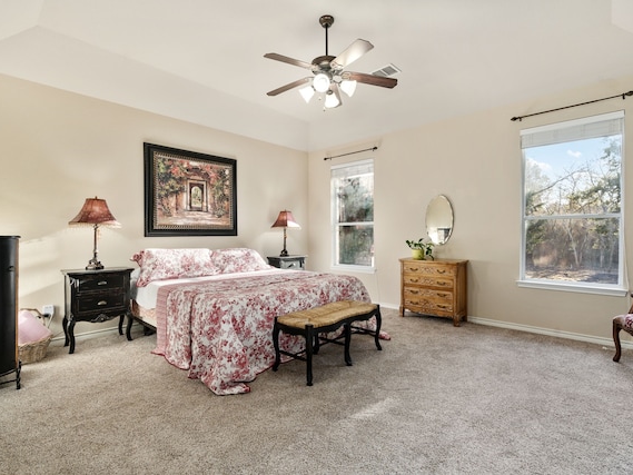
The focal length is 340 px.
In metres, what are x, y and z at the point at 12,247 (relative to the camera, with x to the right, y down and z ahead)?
(-2.27, 0.07, 2.55)

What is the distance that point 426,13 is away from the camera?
120 inches

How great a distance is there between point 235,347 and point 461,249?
3322 mm

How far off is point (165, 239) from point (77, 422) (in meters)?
2.62

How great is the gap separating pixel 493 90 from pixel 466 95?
0.30 meters

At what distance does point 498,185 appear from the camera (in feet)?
14.0

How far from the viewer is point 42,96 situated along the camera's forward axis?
3.50m

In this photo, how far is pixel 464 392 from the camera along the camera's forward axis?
2492 mm

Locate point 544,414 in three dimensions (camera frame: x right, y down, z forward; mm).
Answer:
(1435, 1114, 2183)

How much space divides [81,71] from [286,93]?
242 cm

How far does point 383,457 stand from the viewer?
1752 millimetres

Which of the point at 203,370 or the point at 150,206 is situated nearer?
the point at 203,370

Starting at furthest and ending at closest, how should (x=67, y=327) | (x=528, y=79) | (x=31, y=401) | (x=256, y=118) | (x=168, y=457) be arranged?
(x=256, y=118)
(x=528, y=79)
(x=67, y=327)
(x=31, y=401)
(x=168, y=457)

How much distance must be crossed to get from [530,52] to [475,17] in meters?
0.94

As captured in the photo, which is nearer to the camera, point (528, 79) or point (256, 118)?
point (528, 79)

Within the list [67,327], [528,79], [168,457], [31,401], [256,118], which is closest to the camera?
[168,457]

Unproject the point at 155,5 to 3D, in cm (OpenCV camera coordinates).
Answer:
(-140, -201, 297)

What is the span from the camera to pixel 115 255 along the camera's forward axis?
13.2ft

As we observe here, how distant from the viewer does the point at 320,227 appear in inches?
244

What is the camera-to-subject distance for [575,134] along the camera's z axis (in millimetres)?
3759

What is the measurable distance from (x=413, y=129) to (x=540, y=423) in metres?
3.99

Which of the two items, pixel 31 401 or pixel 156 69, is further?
pixel 156 69

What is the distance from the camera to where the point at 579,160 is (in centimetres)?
382
